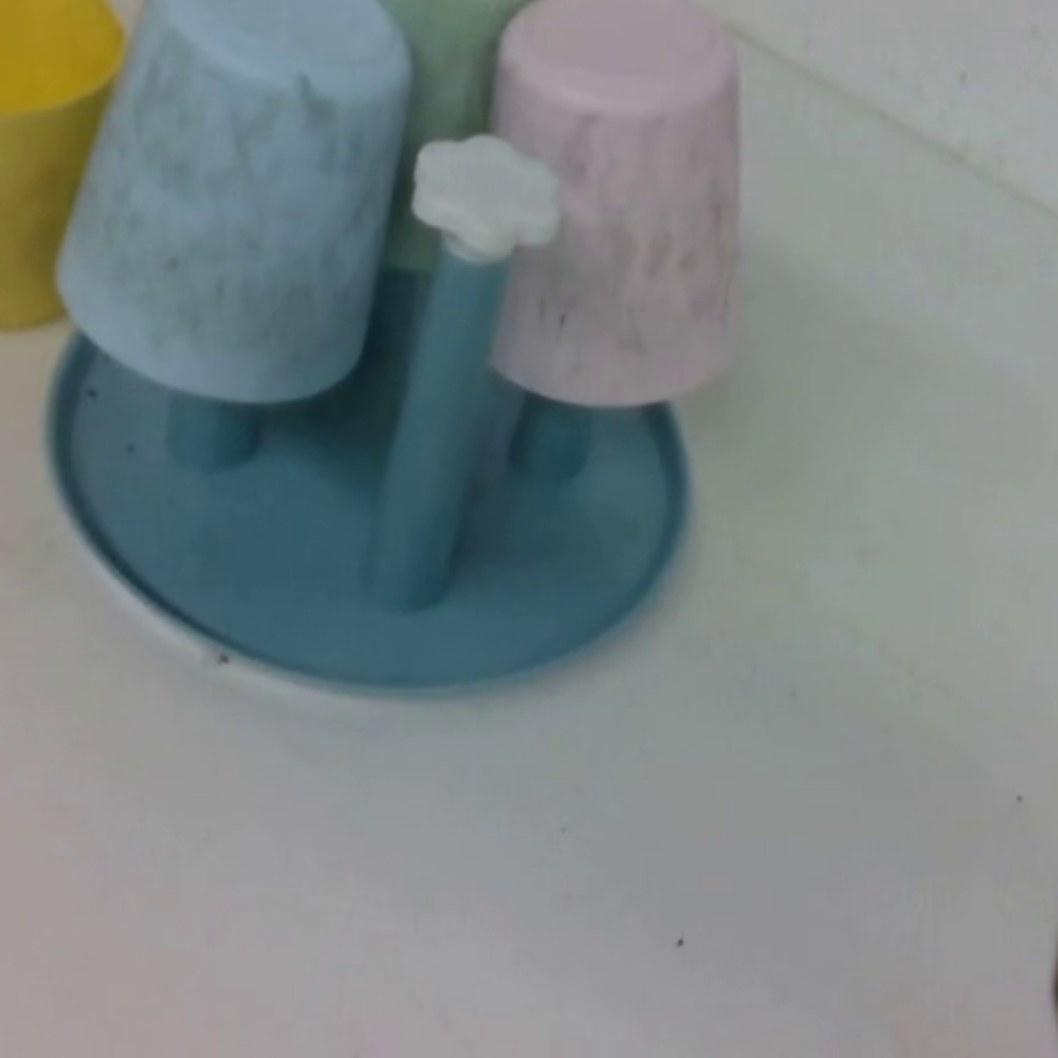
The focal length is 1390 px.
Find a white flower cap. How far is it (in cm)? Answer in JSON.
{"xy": [488, 196], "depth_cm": 29.0}
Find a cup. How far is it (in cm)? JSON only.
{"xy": [3, 47], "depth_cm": 41.0}
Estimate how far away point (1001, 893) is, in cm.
38.6
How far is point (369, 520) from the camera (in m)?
0.40
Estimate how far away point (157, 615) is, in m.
0.36
